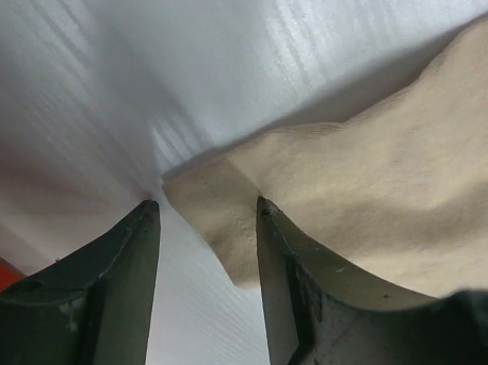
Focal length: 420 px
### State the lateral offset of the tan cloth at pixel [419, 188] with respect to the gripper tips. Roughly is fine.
0.08 meters to the right.

